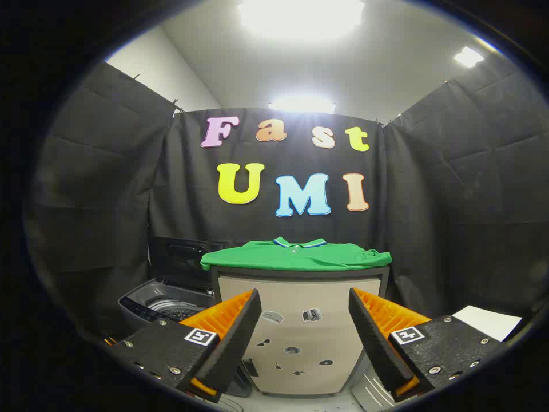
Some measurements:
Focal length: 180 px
green polo shirt in frame ... True.
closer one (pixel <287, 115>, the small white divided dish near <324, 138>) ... Not in the image.
the beige cabinet near <303, 337> distance to camera ... 309 millimetres.
more distant of pixel <326, 292> / pixel <270, 119> ... Pixel <270, 119>.
